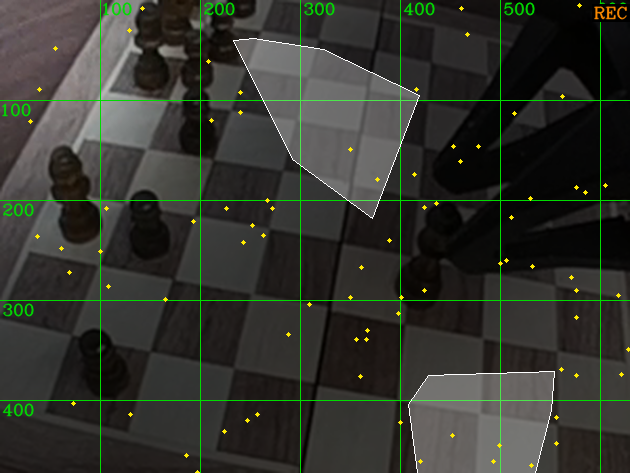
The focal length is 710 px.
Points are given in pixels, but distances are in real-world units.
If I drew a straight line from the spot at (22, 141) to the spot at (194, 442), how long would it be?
About 18.6 centimetres.
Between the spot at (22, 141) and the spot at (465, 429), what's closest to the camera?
The spot at (465, 429).
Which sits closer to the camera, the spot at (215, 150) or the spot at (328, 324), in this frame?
The spot at (328, 324).
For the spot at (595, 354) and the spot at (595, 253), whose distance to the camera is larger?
The spot at (595, 354).
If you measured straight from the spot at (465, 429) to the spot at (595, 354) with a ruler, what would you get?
About 6.5 centimetres.
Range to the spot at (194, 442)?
About 22.1 centimetres.
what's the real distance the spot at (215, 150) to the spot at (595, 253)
About 16.5 centimetres.
